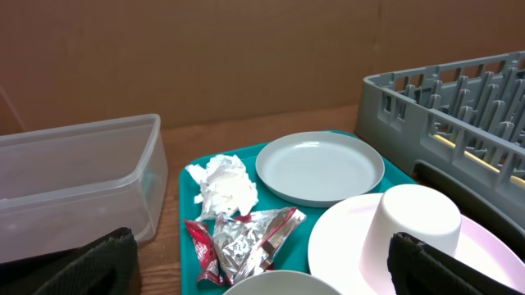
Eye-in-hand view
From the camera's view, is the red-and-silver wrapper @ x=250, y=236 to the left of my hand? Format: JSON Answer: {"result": true}
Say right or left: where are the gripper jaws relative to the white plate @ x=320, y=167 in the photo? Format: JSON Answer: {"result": "left"}
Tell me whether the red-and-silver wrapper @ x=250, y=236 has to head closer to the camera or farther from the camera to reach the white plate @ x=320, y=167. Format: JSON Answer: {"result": "farther"}
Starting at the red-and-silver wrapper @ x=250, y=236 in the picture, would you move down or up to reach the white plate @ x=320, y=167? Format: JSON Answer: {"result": "up"}
